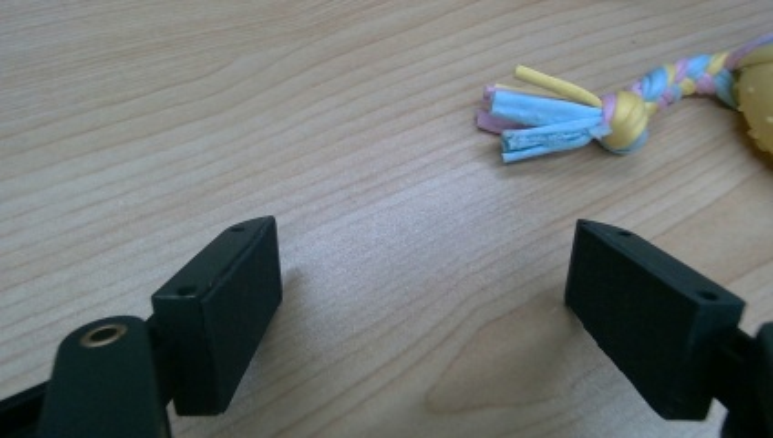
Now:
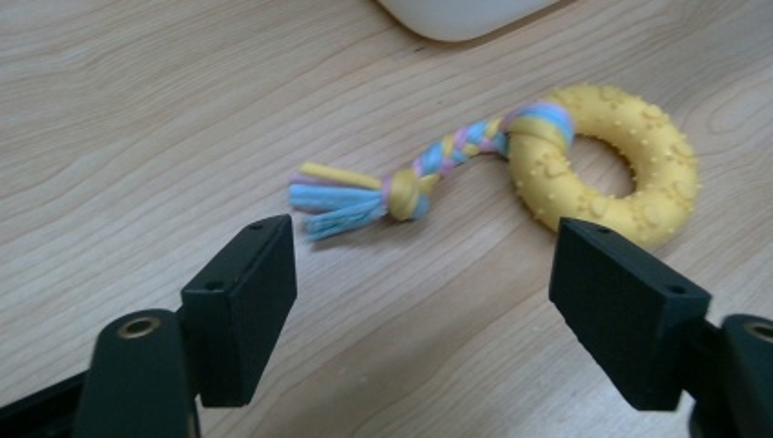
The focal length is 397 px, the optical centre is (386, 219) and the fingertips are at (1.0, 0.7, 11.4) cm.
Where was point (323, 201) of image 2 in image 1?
[532, 113]
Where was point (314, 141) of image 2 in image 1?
[495, 66]
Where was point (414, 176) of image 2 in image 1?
[639, 98]
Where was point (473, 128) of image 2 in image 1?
[694, 61]
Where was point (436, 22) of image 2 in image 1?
out of view
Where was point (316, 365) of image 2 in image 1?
[519, 300]
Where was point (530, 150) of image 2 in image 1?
out of view
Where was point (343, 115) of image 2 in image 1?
[526, 44]
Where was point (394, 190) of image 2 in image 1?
[620, 108]
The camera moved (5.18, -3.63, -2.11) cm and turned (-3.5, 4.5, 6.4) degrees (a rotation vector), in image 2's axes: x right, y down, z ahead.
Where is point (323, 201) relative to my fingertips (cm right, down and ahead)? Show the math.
In image 1: (532, 113)
Lens distortion: small
Corrected for the turn = (532, 113) rotated by (3.5, -4.5, -6.4) degrees = (486, 76)
Disparity in x = 486 - 323 = 163 px
Pixels from centre = 486 - 386 = 100 px
Depth = (focal length × move right - pixels from centre × move ahead) / disparity = (397 × 5.18 - 100 × (-2.11)) / 163 = (2056.46 - (-211)) / 163 = 2267.46 / 163 = 13.9 cm
Right of the camera = (x - centre x) × depth / focal length = (323 - 386) × 13.9 / 397 = -2.2 cm
Down from the camera = (y - centre y) × depth / focal length = (201 - 219) × 13.9 / 397 = -0.6 cm
Offset = (right, down, depth) - fingertips = (-2.2, -0.6, 13.9) - (1.0, 0.7, 11.4) = (-3.2, -1.3, 2.5) cm
If I closed now, would that point be between the fingertips? no
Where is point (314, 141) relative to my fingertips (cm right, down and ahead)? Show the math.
In image 1: (495, 66)
Lens distortion: small
Corrected for the turn = (495, 66) rotated by (3.5, -4.5, -6.4) degrees = (445, 31)
Disparity in x = 445 - 314 = 131 px
Pixels from centre = 445 - 386 = 59 px
Depth = (focal length × move right - pixels from centre × move ahead) / disparity = (397 × 5.18 - 59 × (-2.11)) / 131 = (2056.46 - (-124.49)) / 131 = 2180.95 / 131 = 16.6 cm
Right of the camera = (x - centre x) × depth / focal length = (314 - 386) × 16.6 / 397 = -3.0 cm
Down from the camera = (y - centre y) × depth / focal length = (141 - 219) × 16.6 / 397 = -3.3 cm
Offset = (right, down, depth) - fingertips = (-3.0, -3.3, 16.6) - (1.0, 0.7, 11.4) = (-4.0, -4.0, 5.2) cm
If I closed now, would that point be between the fingertips? no
